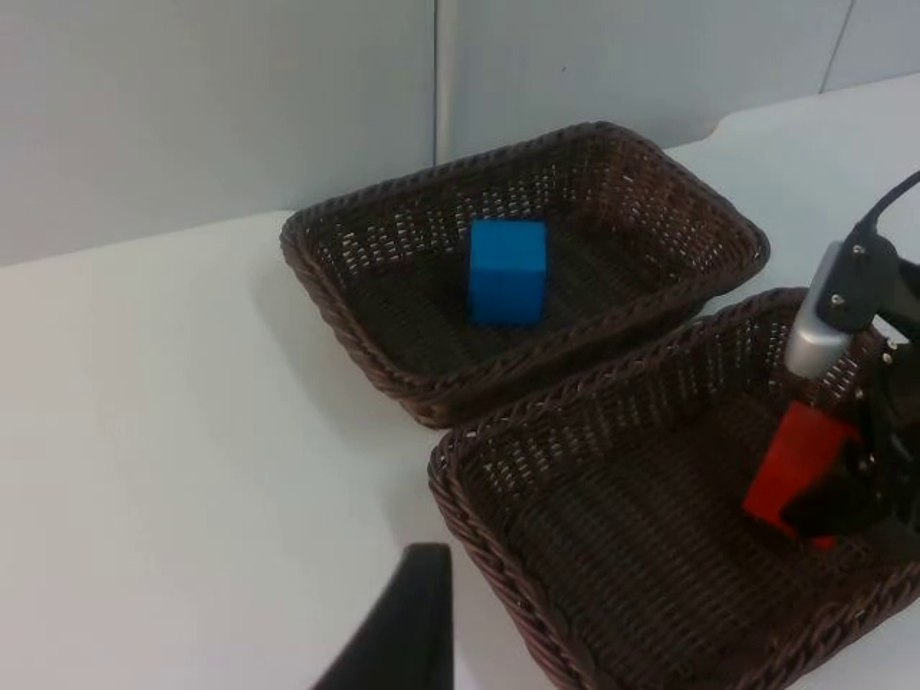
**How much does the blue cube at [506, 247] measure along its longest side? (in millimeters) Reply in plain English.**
The real-world length of the blue cube at [506, 247] comes to approximately 69mm.

